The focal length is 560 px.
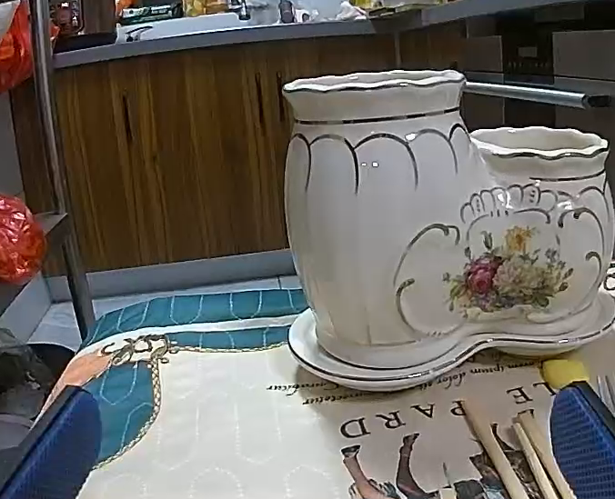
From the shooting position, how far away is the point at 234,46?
1.554 m

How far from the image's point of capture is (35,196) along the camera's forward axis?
5.266 ft

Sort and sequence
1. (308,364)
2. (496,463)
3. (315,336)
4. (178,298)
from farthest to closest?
1. (178,298)
2. (315,336)
3. (308,364)
4. (496,463)

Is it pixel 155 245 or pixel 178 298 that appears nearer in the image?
pixel 178 298

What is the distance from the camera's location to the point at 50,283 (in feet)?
5.591

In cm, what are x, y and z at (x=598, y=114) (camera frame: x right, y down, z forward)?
(43.1, -19.8, 73.5)

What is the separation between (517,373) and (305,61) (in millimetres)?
1467

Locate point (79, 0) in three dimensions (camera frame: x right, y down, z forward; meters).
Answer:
(-0.723, -0.780, 1.539)

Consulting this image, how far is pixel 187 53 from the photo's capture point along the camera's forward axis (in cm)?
154.0

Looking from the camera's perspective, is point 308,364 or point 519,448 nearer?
point 519,448

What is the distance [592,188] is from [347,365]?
14.8 cm

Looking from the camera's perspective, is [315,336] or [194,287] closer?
[315,336]

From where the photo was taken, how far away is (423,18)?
1.321 metres

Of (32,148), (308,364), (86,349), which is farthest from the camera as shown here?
(32,148)

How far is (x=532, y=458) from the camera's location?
0.206 m

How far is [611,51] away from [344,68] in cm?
103.8

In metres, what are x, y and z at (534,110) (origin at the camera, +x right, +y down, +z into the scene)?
(0.403, -0.247, 0.919)

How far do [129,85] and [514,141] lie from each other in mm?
1456

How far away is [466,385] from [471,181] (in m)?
0.105

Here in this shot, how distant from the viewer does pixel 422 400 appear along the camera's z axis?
26.2 cm

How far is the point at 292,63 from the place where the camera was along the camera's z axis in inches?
62.81

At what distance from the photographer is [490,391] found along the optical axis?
0.868 ft

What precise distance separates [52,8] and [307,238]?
1.655 meters
